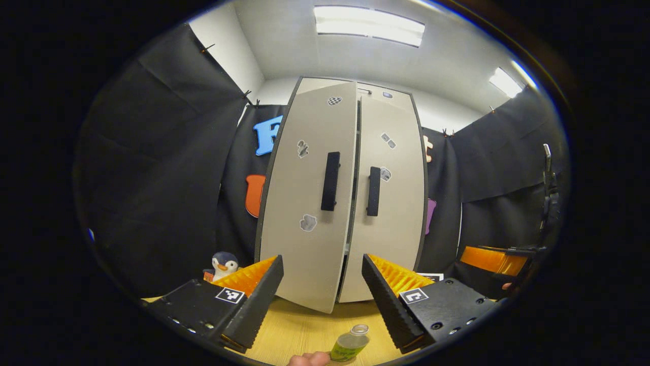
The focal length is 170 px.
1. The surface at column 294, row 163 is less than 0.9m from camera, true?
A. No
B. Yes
B.
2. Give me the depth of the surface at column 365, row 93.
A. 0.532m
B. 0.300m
A.
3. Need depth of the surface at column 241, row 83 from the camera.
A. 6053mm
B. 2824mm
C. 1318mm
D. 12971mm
C.
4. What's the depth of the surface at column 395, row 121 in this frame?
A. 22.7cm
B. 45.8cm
B.
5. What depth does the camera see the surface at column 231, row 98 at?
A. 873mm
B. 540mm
A.
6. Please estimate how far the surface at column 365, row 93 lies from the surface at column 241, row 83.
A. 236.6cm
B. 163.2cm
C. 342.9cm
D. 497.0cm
B.
